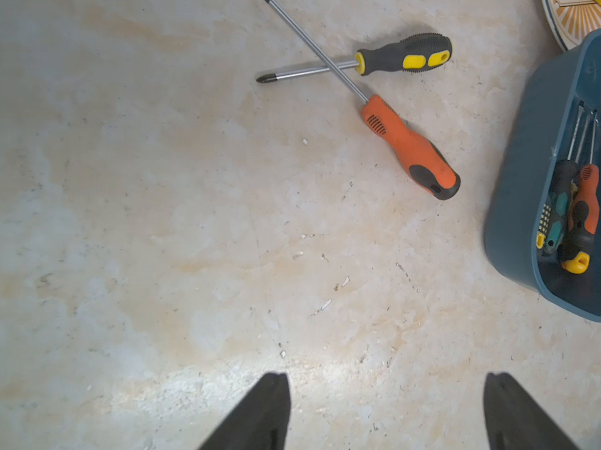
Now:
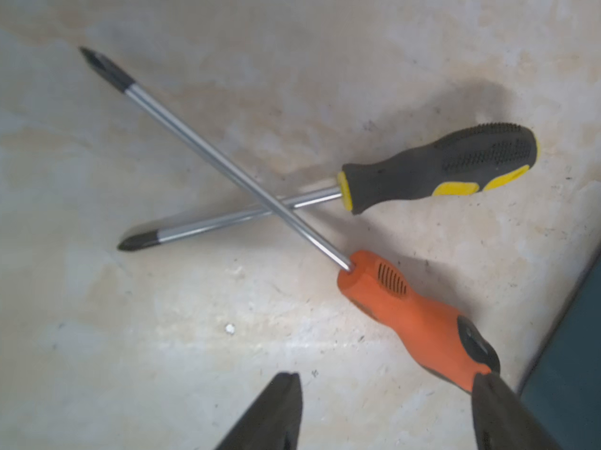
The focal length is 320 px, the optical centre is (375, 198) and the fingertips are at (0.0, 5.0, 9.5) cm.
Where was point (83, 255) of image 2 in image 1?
[239, 84]
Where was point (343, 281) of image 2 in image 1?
[364, 108]
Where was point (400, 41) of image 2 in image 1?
out of view
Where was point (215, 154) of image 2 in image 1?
[304, 34]
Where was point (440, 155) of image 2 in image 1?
[403, 42]
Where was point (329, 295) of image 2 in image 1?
[355, 130]
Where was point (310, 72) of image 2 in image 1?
[337, 9]
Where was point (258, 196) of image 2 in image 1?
[322, 57]
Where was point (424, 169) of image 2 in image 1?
[397, 48]
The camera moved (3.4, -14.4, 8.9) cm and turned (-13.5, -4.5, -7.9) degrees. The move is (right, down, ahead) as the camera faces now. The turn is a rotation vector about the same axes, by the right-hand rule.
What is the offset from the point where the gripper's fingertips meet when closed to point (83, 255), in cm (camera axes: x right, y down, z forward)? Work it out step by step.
In image 1: (239, 84)
Lens distortion: small
With the camera's turn undone = (239, 84) rotated by (13.5, 4.5, 7.9) degrees = (276, -24)
Shift in y = -24 - 255 = -279 px
Pixels from centre = -24 - 198 = -222 px
Depth = (focal length * move down - pixels from centre * move ahead) / shift = (320 * (-14.4) - (-222) * 8.9) / (-279) = (-4608 - (-1975.8)) / (-279) = -2632.2 / (-279) = 9.4 cm
Right of the camera = (x - centre x) * depth / focal length = (83 - 375) * 9.4 / 320 = -8.6 cm
Down from the camera = (y - centre y) * depth / focal length = (255 - 198) * 9.4 / 320 = 1.7 cm
Offset = (right, down, depth) - fingertips = (-8.6, 1.7, 9.4) - (0.0, 5.0, 9.5) = (-8.6, -3.3, -0.1) cm
Between the fingers? no
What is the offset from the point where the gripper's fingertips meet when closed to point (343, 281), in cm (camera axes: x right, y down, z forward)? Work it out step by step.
In image 1: (364, 108)
Lens distortion: small
With the camera's turn undone = (364, 108) rotated by (13.5, 4.5, 7.9) degrees = (409, 20)
Shift in y = 20 - 281 = -261 px
Pixels from centre = 20 - 198 = -178 px
Depth = (focal length * move down - pixels from centre * move ahead) / shift = (320 * (-14.4) - (-178) * 8.9) / (-261) = (-4608 - (-1584.2)) / (-261) = -3023.8 / (-261) = 11.6 cm
Right of the camera ~ -1.2 cm
Down from the camera ~ 2.8 cm
Offset = (right, down, depth) - fingertips = (-1.2, 2.8, 11.6) - (0.0, 5.0, 9.5) = (-1.2, -2.2, 2.1) cm
Between the fingers? no
